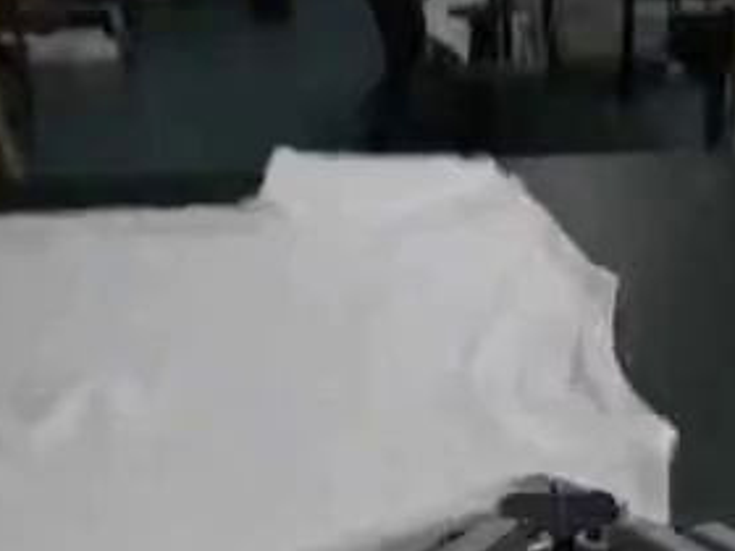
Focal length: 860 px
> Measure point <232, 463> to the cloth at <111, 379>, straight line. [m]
0.115
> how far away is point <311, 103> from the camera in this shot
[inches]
152.5
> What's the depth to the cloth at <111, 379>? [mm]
498
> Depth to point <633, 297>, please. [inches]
20.4
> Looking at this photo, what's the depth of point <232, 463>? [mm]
417
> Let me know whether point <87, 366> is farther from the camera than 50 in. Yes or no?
no
